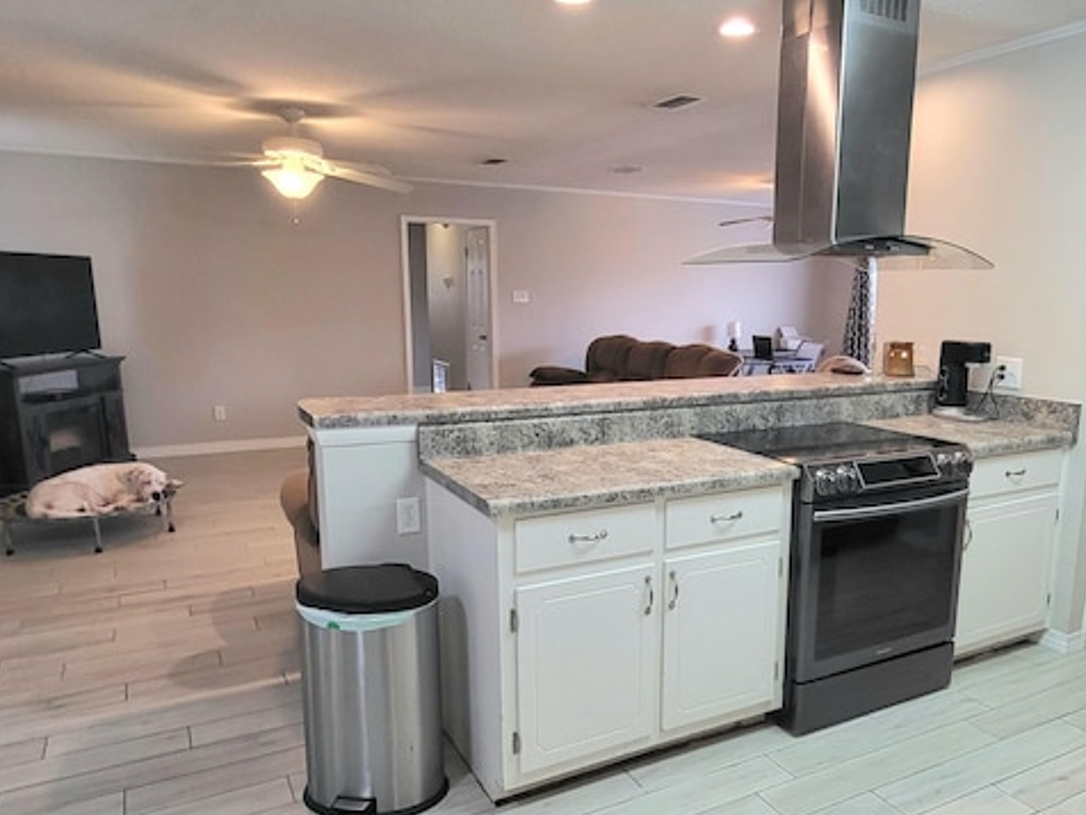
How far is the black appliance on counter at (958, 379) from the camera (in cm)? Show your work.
Edge pixels: (963, 341), (963, 409)
Actual span ≈ 29.3 cm
Apparent span = 409 − 341 = 68 px
Focal length ≈ 830 px
Distance = focal length × actual span / apparent span = 830 × 29.3 / 68 = 357.6 cm
